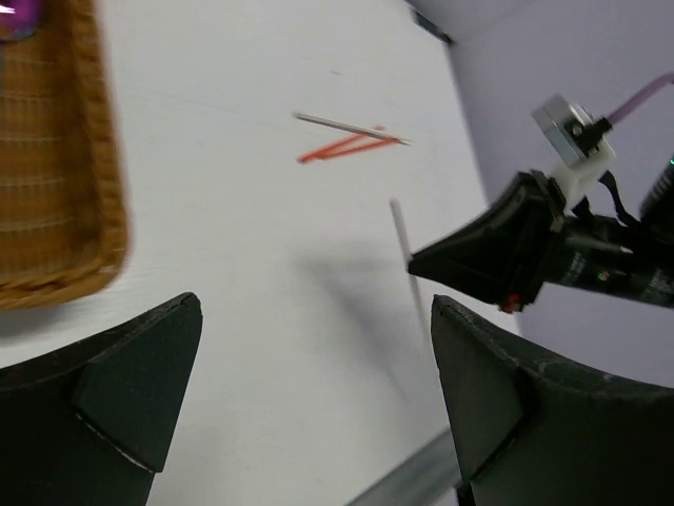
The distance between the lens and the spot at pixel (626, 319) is 70.1 cm.
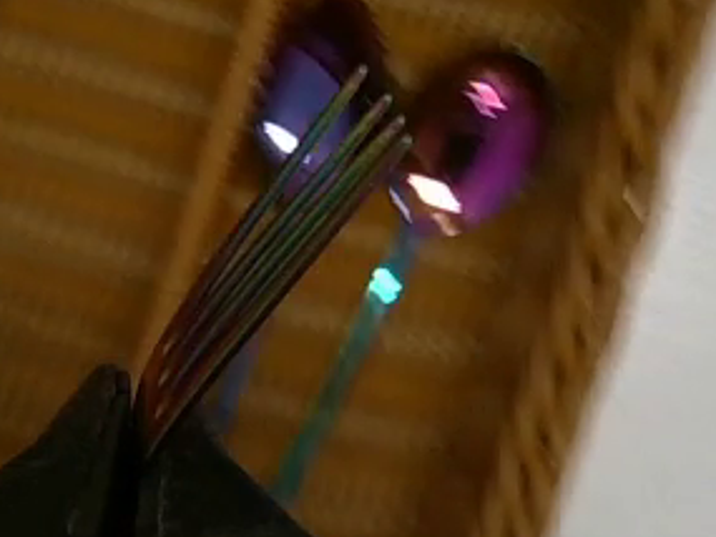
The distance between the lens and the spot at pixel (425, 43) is 29.7 cm.
